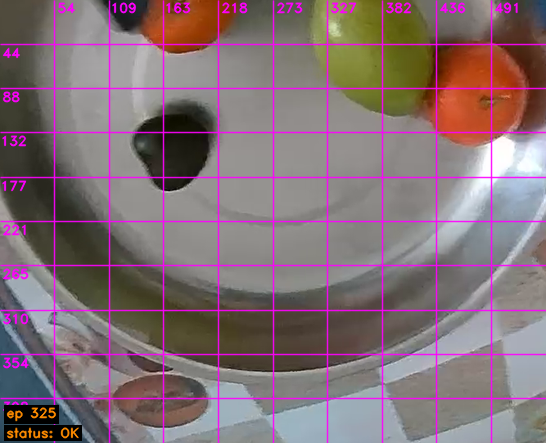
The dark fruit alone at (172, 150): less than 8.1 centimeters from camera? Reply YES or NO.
NO.
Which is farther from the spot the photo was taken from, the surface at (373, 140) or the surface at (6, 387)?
The surface at (6, 387).
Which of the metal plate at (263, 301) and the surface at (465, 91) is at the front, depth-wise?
The surface at (465, 91).
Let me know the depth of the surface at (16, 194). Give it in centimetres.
17.2 centimeters.
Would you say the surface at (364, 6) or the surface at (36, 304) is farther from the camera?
The surface at (36, 304).
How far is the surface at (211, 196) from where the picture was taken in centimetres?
20.3 centimeters.
